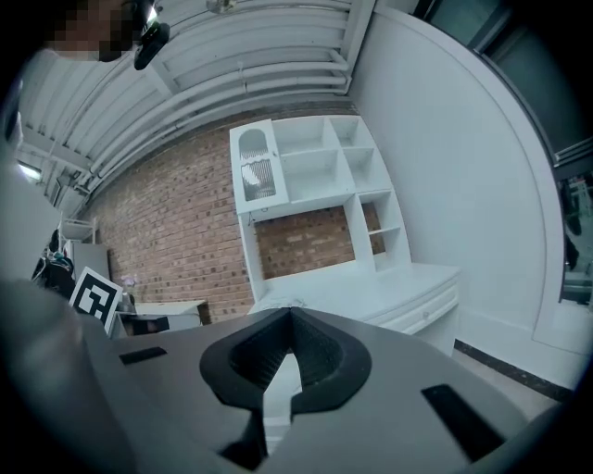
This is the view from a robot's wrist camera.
Relative to the camera, is the point at x=226, y=200 farther off than the point at x=294, y=209? Answer yes or no.
Answer: yes
If I'm looking through this camera, how far away is the point at x=214, y=237?
Answer: about 39.6in
Looking at this photo, what's the depth of the point at x=407, y=327?
Answer: about 14.6in
